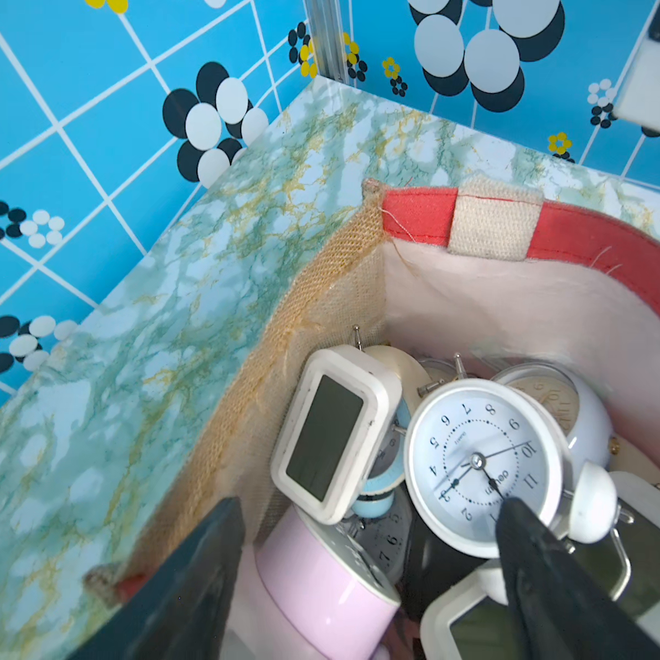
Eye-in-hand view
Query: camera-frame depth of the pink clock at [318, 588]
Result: Maybe 19.9 cm.
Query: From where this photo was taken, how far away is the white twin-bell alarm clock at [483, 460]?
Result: Estimated at 19.5 cm.
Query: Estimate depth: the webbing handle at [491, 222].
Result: Estimated at 18.0 cm.
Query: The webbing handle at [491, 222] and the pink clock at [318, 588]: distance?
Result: approx 20.0 cm
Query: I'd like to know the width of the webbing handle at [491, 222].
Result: I'd put it at 4.0 cm.
